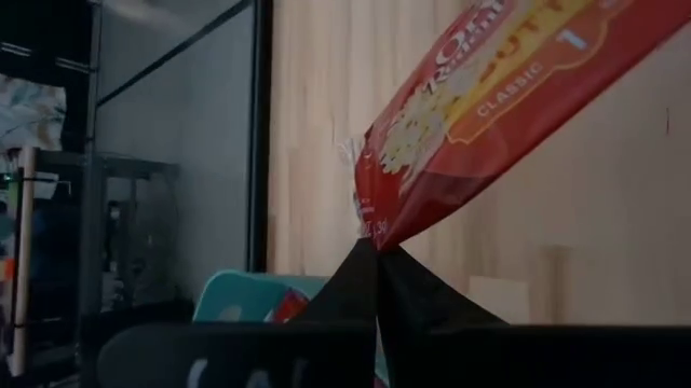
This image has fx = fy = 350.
distance from camera to the surface at x=200, y=104, in centimeters? Just the number.
Answer:
206
distance from camera to the surface at x=330, y=265, in centimeters? Just the number.
Answer:
35
distance from camera to the surface at x=41, y=320, in centimeters? Just the number.
Answer:
198
distance from camera to the surface at x=22, y=245, in centimeters? Just the number.
Answer:
205
distance from camera to the surface at x=178, y=169, in centimeters? Just the number.
Answer:
226
distance from camera to the surface at x=638, y=176, in centimeters? Just the number.
Answer:
20
What's the depth to the surface at x=139, y=141, in centimeters? Just the number.
Answer:
272
